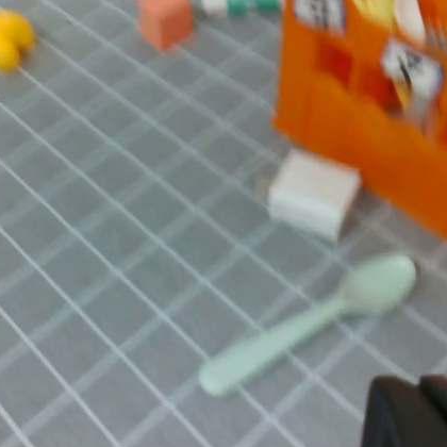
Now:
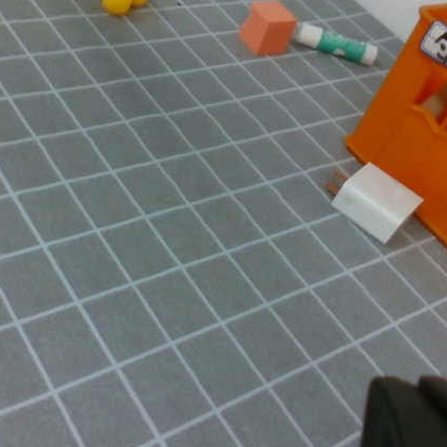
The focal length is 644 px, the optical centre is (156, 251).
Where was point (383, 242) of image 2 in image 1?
[332, 237]
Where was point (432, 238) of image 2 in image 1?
[389, 207]
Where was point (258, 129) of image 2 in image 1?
[175, 143]
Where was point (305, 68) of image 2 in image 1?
[218, 41]
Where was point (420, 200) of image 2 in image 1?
[356, 179]
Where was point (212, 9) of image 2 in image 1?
[105, 11]
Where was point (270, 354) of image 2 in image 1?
[223, 421]
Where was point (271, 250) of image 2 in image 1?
[210, 294]
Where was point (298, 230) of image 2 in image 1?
[235, 257]
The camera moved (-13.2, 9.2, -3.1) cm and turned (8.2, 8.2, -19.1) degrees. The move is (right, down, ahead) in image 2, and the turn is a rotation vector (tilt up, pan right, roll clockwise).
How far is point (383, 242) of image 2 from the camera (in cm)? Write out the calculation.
Match in image 1: (332, 237)
Lens distortion: small
Without the rotation = (332, 237) rotated by (-8.2, -8.2, 19.1) degrees = (219, 370)
Shift in x = 219 - 383 = -164 px
Pixels from centre = 219 - 156 = 63 px
Depth = (focal length * move right - pixels from centre * move ahead) / shift = (644 * (-13.2) - 63 * (-3.1)) / (-164) = (-8500.8 - (-195.3)) / (-164) = -8305.5 / (-164) = 50.6 cm
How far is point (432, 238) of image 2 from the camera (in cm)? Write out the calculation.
Match in image 1: (389, 207)
Lens distortion: small
Without the rotation = (389, 207) rotated by (-8.2, -8.2, 19.1) degrees = (279, 359)
Shift in x = 279 - 432 = -153 px
Pixels from centre = 279 - 156 = 123 px
Depth = (focal length * move right - pixels from centre * move ahead) / shift = (644 * (-13.2) - 123 * (-3.1)) / (-153) = (-8500.8 - (-381.3)) / (-153) = -8119.5 / (-153) = 53.1 cm
